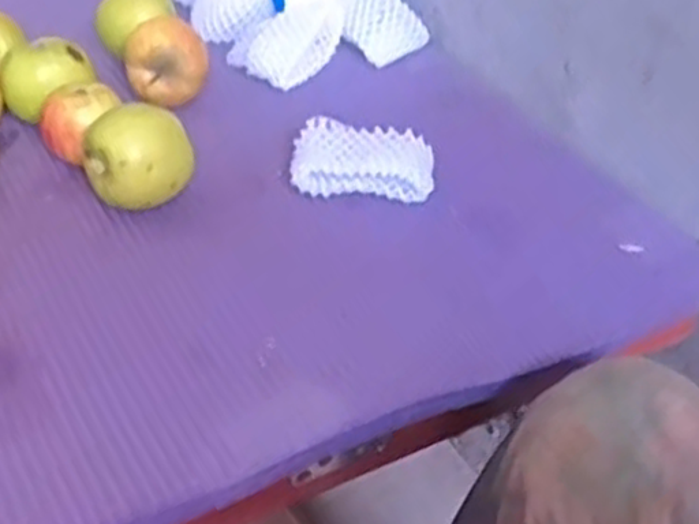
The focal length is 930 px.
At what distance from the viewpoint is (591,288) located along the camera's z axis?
0.58 m

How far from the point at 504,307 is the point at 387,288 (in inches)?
2.83

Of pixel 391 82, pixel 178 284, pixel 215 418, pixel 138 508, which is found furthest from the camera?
pixel 391 82

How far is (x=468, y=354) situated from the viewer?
529mm

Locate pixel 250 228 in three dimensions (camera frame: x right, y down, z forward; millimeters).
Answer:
(-64, -22, 604)

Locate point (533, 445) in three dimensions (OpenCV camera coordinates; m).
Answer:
(0.087, 0.087, 0.442)

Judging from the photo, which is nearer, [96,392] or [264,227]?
[96,392]

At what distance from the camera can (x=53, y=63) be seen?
66.1 cm

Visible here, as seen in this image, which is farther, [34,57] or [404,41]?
[404,41]

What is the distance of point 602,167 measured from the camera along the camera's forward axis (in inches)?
26.32

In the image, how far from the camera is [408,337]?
1.752 ft

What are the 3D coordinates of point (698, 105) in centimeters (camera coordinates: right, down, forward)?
(21.6, -9.7, 57.9)

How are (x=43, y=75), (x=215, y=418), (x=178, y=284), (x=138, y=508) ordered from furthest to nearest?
(x=43, y=75) > (x=178, y=284) > (x=215, y=418) > (x=138, y=508)

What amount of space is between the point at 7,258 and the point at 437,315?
261mm

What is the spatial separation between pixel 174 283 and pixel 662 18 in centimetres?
34.5

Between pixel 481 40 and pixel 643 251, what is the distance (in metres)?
0.25

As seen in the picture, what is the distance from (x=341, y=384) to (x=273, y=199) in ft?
0.58

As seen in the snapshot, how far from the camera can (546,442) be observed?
0.43 metres

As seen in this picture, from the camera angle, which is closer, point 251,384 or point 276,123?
point 251,384

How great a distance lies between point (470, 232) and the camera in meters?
0.61

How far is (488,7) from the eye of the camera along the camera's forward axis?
734 millimetres

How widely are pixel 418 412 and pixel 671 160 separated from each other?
0.26 metres

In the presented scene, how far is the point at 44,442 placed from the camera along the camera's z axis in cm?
45.6
